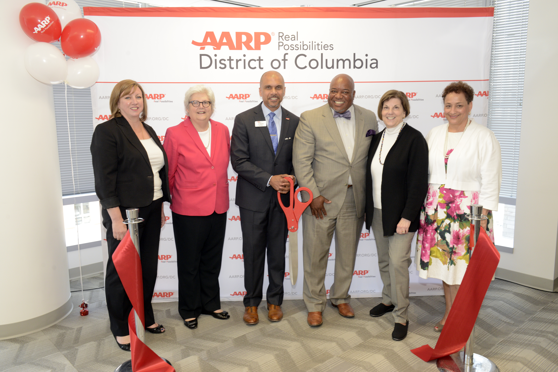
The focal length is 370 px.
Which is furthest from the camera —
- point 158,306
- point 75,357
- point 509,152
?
point 509,152

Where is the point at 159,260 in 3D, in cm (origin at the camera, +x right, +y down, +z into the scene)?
(-108, 67, 330)

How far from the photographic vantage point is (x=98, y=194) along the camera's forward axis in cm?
226

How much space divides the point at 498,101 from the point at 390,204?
227 centimetres

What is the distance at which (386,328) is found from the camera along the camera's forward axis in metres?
2.74

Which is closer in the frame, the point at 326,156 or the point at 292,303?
the point at 326,156

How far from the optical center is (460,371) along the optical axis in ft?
7.20

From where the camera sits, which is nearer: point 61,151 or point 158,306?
point 158,306

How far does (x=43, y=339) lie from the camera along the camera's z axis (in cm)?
266

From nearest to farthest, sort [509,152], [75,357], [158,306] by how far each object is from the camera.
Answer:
[75,357] < [158,306] < [509,152]

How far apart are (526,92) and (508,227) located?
54.8 inches

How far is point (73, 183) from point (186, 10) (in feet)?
5.81

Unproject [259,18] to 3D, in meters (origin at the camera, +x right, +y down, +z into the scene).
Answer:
(-0.17, -1.41, 3.09)

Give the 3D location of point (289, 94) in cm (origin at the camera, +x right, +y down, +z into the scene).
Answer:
(9, -79, 318)

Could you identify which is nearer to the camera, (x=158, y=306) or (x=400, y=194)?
(x=400, y=194)

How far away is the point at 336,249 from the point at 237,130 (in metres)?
1.20

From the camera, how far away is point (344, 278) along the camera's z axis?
2906mm

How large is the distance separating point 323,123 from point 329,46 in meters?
0.90

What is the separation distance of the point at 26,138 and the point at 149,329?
5.43 feet

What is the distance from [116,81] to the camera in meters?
3.05

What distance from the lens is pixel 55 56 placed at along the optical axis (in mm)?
2605

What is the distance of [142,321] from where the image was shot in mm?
2131

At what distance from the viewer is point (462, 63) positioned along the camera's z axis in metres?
3.17
